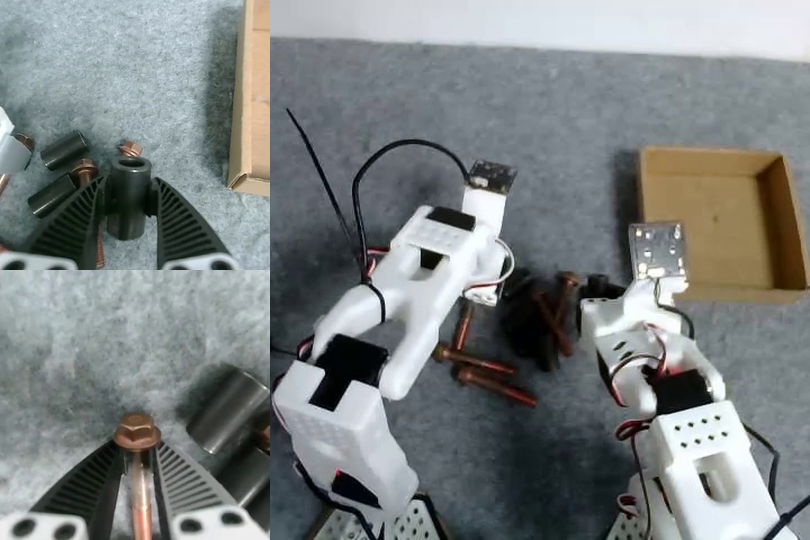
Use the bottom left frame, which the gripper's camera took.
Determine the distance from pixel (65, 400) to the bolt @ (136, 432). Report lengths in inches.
My estimate is 1.4 in.

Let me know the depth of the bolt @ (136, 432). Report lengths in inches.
It's about 4.2 in away.

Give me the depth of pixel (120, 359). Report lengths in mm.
The depth is 107 mm.

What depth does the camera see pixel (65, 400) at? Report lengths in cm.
Roughly 11.5 cm.

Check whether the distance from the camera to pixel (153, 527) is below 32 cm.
yes

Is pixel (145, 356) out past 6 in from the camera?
no

